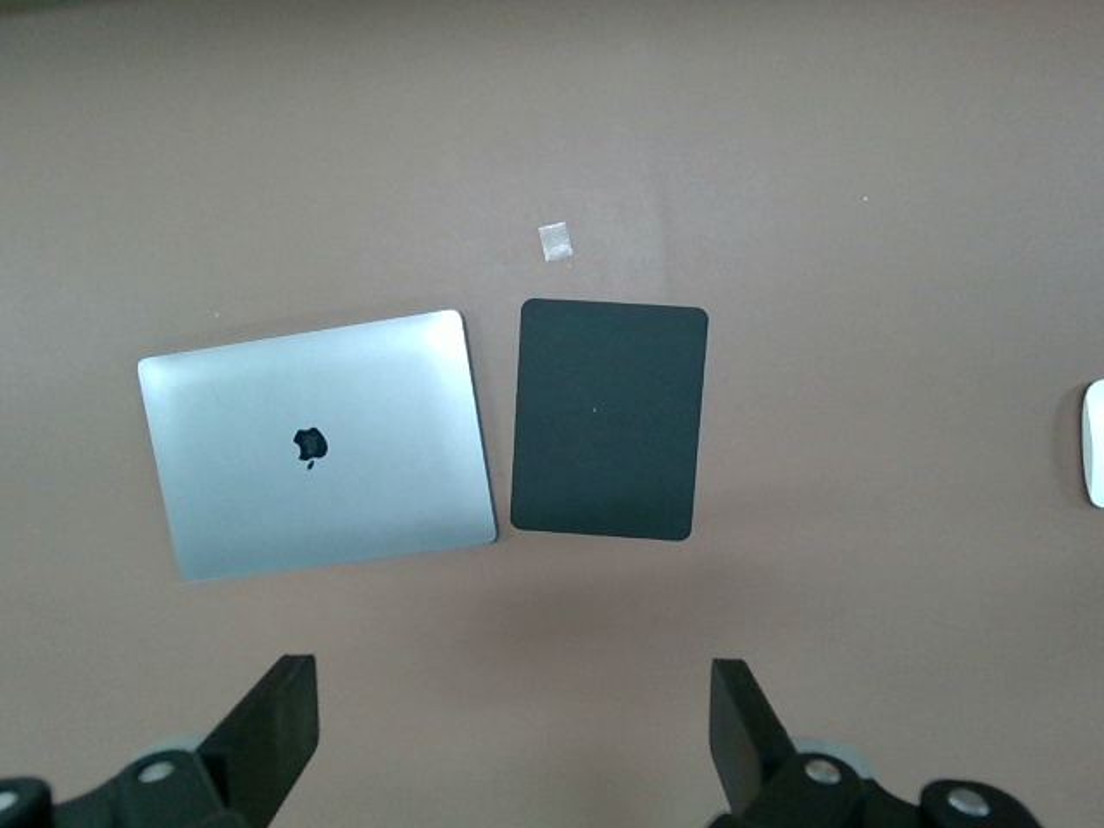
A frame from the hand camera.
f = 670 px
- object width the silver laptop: 20.7 centimeters
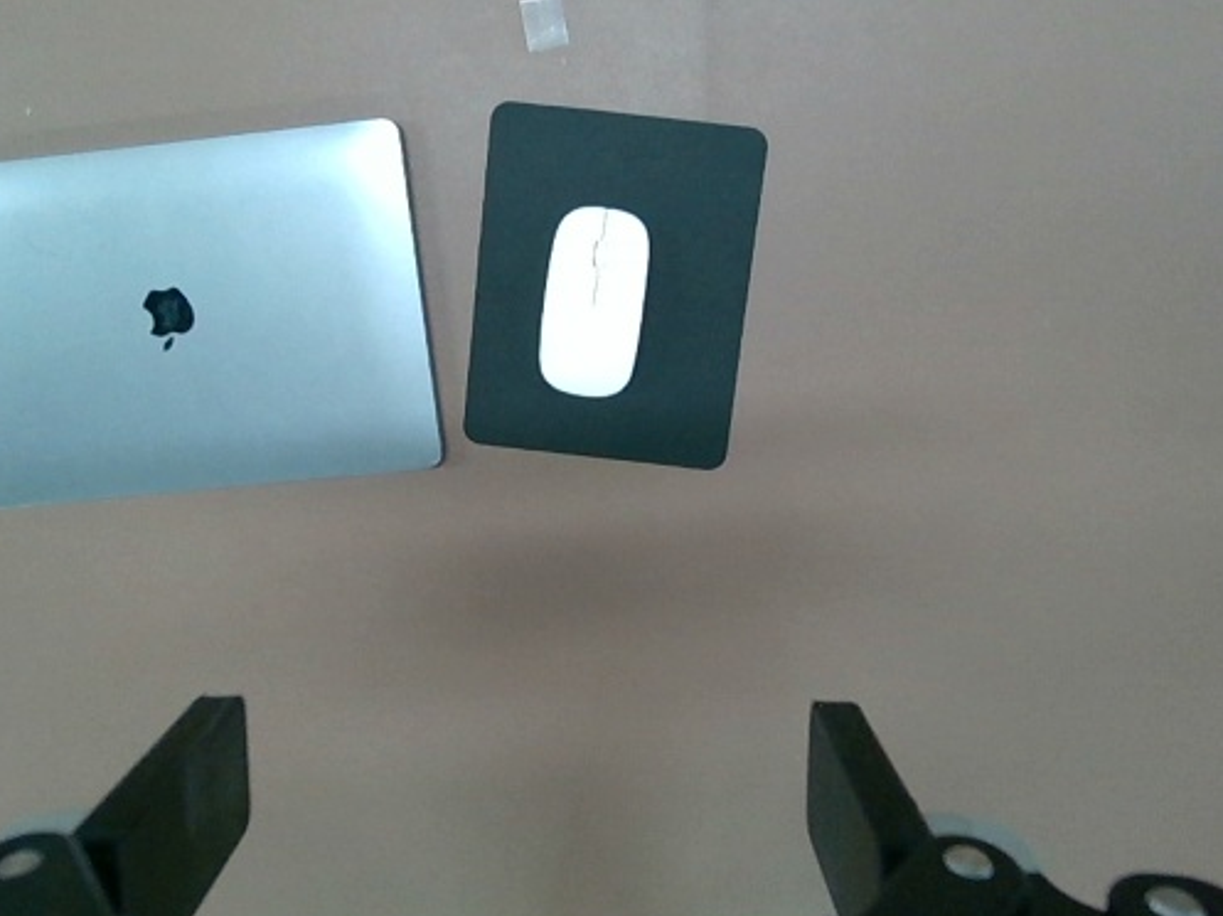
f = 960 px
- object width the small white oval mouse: 5.8 centimeters
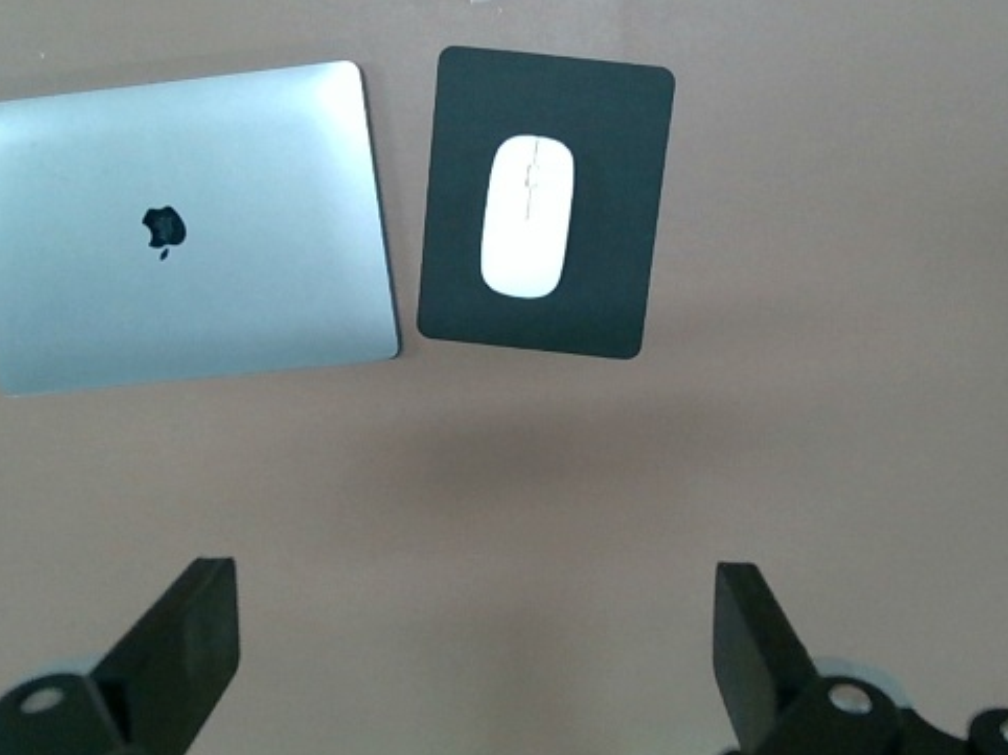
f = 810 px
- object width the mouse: 5.8 centimeters
